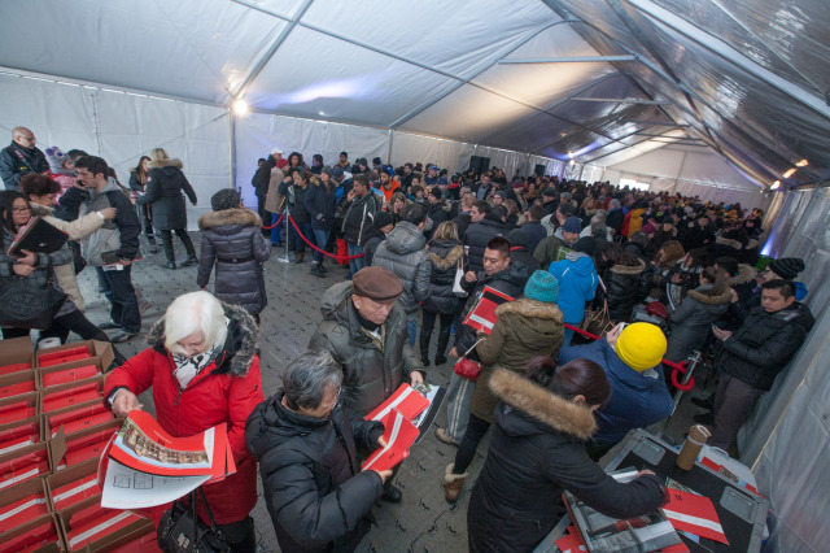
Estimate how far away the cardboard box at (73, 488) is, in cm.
176.2
